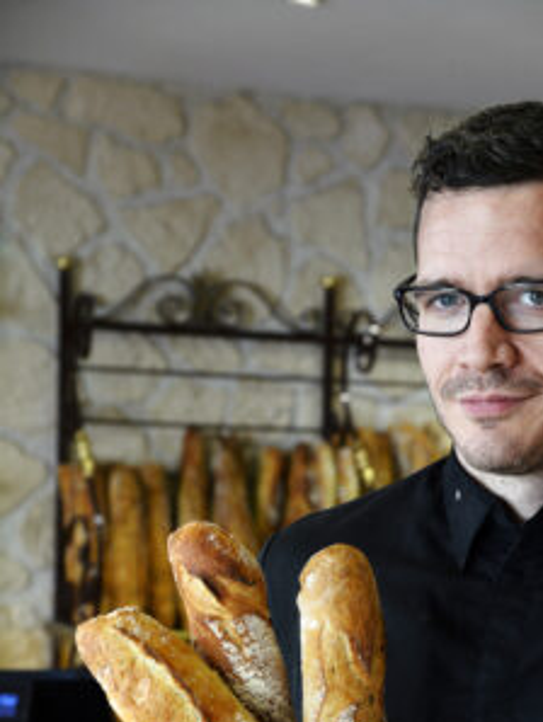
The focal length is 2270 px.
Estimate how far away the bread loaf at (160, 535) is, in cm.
407.6
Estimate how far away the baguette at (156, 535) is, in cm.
407.6
